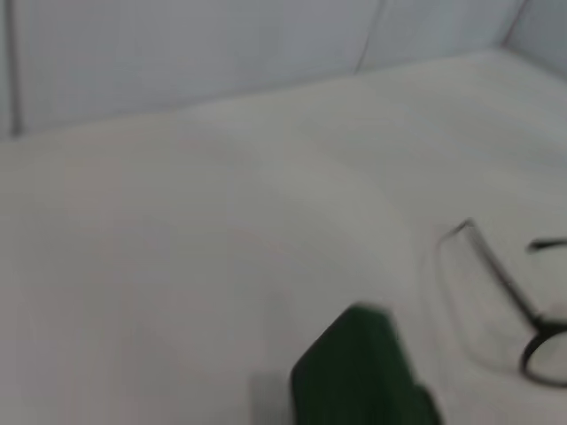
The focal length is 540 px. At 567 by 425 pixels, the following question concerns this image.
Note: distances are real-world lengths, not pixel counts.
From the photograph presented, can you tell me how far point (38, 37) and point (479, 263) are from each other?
350 millimetres

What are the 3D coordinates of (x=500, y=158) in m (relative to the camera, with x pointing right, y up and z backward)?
(0.229, 0.058, -0.558)

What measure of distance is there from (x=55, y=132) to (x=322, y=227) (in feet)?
0.695

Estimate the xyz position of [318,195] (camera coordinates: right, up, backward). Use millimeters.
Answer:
(33, 16, -430)

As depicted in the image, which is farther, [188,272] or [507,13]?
[507,13]

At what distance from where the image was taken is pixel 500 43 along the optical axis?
83.7 cm

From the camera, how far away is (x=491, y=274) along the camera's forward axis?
1.334 feet

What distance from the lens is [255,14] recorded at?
1.514 feet

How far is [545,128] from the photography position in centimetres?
64.7

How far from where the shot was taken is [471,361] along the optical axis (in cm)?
33.5

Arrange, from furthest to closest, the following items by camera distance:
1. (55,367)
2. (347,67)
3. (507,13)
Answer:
1. (507,13)
2. (347,67)
3. (55,367)

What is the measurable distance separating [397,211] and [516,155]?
21.3 cm

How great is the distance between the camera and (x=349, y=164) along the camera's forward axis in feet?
1.564

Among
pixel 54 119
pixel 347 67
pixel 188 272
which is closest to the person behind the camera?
pixel 188 272

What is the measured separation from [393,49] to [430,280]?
0.359m

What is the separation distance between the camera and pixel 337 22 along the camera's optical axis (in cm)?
54.2

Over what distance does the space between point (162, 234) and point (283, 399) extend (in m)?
0.135

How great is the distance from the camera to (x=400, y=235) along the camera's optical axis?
1.362 feet

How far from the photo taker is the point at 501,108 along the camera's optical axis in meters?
0.662

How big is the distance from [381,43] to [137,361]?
477 mm

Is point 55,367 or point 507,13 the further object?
point 507,13

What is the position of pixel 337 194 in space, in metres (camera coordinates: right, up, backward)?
(0.049, 0.017, -0.438)

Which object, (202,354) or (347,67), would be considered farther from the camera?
(347,67)
